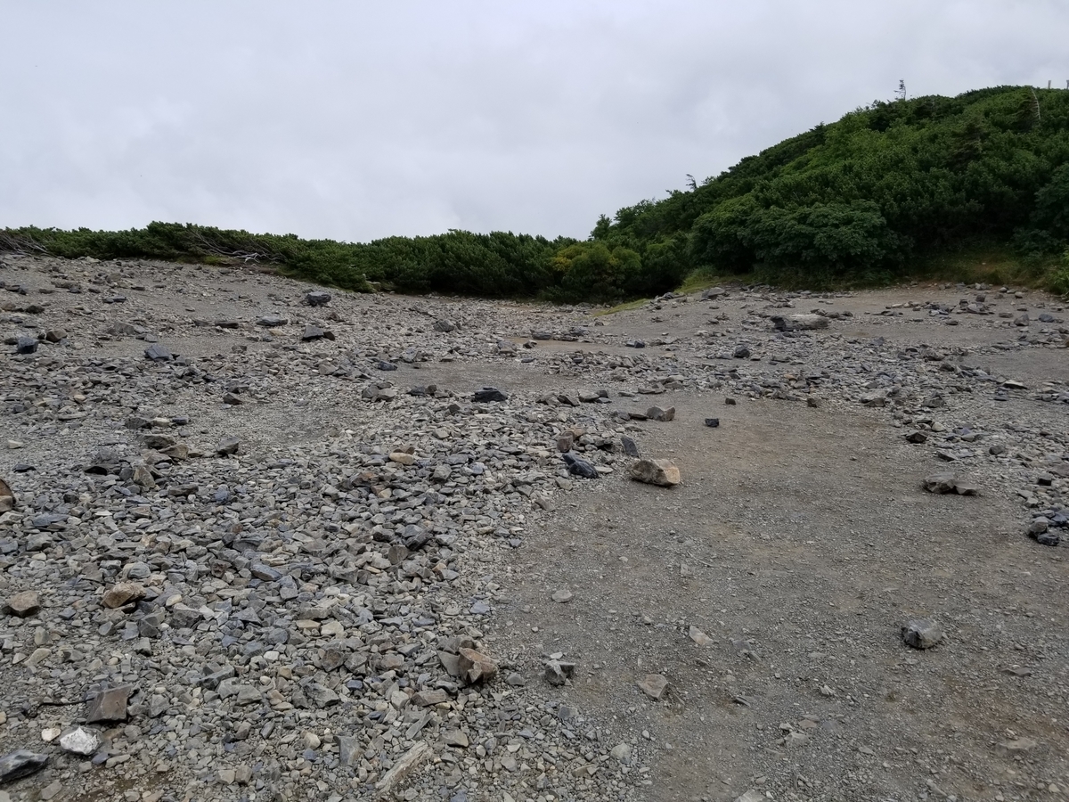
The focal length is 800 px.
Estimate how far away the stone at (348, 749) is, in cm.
245.6
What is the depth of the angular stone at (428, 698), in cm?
297.0
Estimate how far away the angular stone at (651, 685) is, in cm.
283.7
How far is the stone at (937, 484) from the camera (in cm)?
590.0
